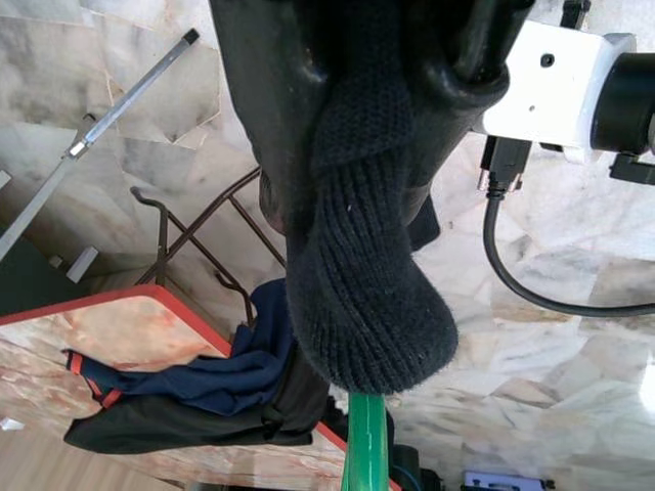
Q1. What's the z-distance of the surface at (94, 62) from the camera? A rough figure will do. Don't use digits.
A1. One hundred three centimetres.

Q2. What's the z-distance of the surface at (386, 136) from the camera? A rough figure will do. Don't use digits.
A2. Seven centimetres.

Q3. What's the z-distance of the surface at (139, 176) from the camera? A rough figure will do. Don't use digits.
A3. One hundred twenty-nine centimetres.

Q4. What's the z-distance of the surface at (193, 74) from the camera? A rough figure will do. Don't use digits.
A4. One hundred one centimetres.

